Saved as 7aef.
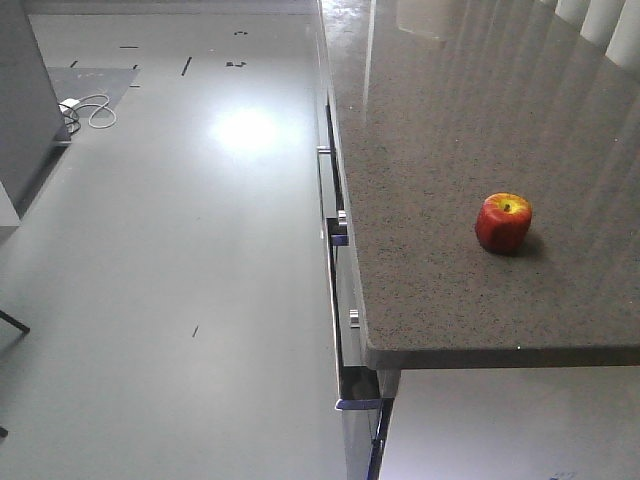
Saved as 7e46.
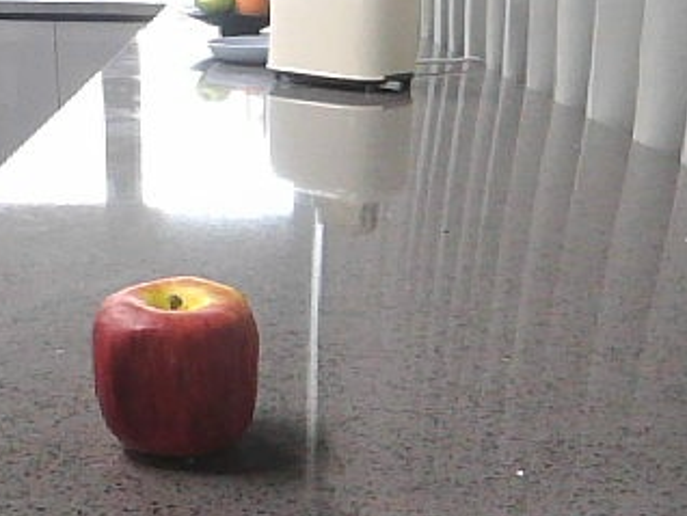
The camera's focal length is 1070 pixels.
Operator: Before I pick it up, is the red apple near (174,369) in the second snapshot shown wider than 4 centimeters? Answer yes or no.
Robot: Yes
